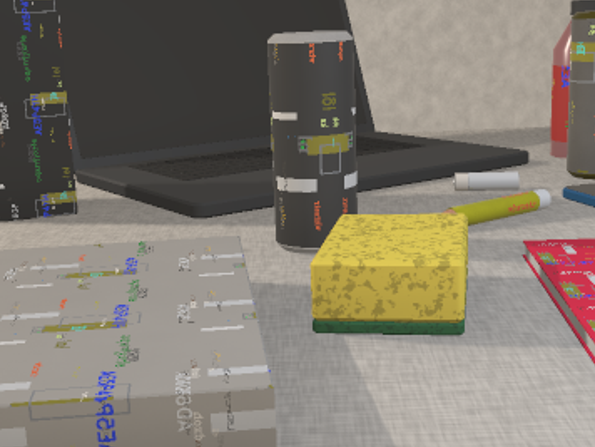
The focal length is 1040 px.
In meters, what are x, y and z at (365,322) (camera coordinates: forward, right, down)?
(0.491, 0.032, 0.047)

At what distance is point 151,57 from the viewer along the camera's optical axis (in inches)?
40.09

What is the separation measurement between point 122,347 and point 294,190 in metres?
0.261

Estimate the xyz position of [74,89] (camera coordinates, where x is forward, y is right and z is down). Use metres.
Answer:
(0.970, -0.207, -0.124)

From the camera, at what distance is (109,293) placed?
18.80 inches

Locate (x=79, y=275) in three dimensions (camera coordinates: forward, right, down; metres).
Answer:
(0.513, -0.108, 0.026)

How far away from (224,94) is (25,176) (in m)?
0.308

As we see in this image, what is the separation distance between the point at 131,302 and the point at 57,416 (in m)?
0.119

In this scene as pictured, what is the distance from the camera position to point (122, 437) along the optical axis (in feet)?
1.154

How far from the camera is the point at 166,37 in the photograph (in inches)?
40.60

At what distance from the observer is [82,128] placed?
967mm

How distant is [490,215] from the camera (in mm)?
717

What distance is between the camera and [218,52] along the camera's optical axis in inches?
41.69

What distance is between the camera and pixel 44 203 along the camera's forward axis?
2.627ft

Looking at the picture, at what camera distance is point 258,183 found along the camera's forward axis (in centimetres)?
84.5
